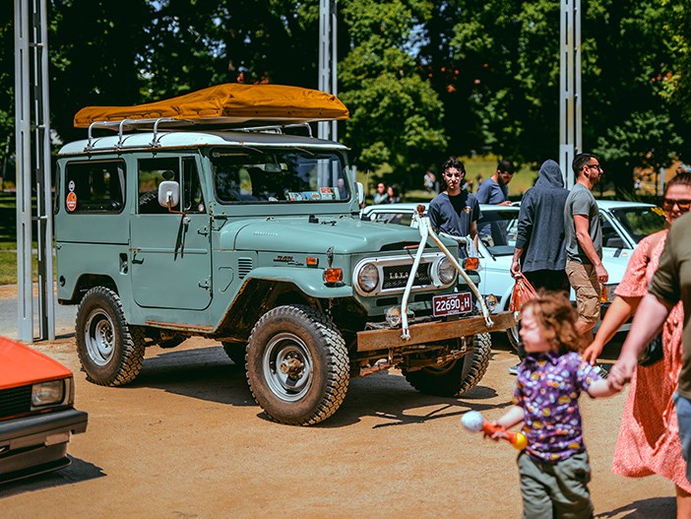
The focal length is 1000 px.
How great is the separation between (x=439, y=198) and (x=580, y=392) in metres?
5.89

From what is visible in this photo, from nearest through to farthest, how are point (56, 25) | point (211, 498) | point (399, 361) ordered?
point (211, 498) < point (399, 361) < point (56, 25)

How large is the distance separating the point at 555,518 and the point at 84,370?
22.7 feet

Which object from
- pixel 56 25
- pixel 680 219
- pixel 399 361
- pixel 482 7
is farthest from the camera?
pixel 482 7

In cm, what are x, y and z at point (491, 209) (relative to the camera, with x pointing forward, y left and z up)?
(1238, -181, 62)

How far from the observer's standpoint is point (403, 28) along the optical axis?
35131 millimetres

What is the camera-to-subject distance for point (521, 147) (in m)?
40.0

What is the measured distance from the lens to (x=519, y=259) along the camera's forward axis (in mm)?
9669

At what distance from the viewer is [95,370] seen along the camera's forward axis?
9.75m

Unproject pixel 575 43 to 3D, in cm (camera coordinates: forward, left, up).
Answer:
(1632, -377, 354)

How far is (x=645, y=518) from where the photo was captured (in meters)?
5.59

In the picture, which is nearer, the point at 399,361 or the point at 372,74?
the point at 399,361

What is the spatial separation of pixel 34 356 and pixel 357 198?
4027 mm

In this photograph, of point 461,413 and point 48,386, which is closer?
point 48,386

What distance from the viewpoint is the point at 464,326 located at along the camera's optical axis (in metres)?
8.05

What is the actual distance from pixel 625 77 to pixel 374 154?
11085 mm

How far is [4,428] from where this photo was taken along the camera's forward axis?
19.2 feet

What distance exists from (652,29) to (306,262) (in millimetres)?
33885

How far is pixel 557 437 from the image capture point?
168 inches

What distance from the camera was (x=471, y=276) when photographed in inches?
346

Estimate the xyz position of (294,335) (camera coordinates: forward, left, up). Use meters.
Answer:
(7.80, 0.39, -0.59)

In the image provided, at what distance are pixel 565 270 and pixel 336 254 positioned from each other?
8.75ft
